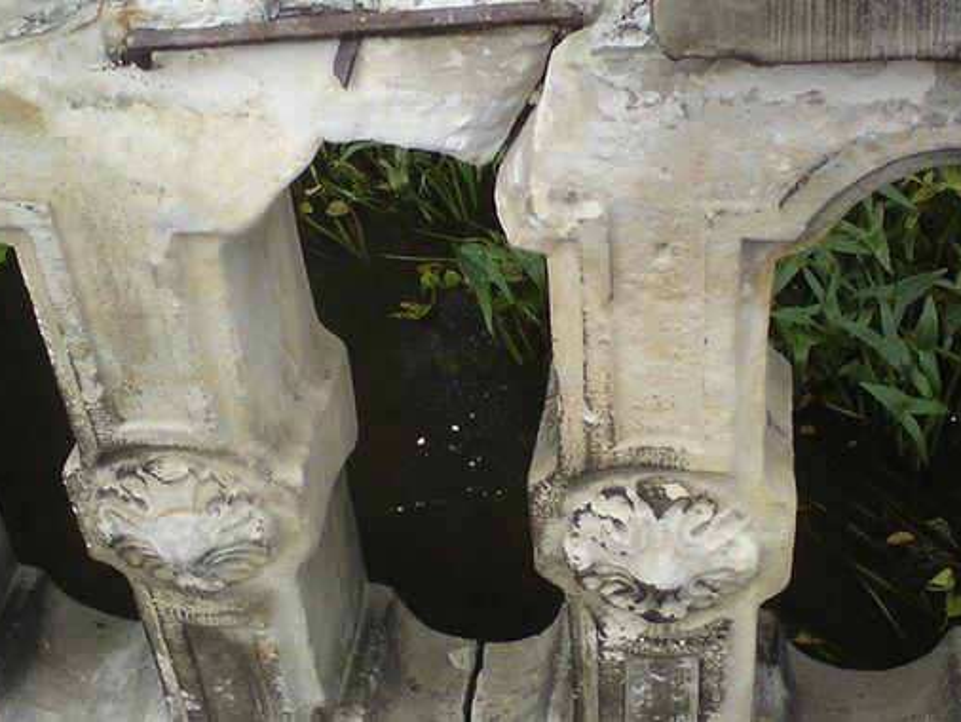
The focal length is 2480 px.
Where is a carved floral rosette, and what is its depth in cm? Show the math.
Location: (659, 550)
Opposite edges: (566, 538), (756, 559)
Size in the image = √((756 - 566)² + (559 - 538)²) = 191 px
Physical size ≈ 16.0 cm
Depth = focal length × physical size / size in the image = 2480 × 16.0 / 191 = 207.7 cm
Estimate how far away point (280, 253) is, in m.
2.146
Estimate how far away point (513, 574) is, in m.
2.759
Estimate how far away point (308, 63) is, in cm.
189.3
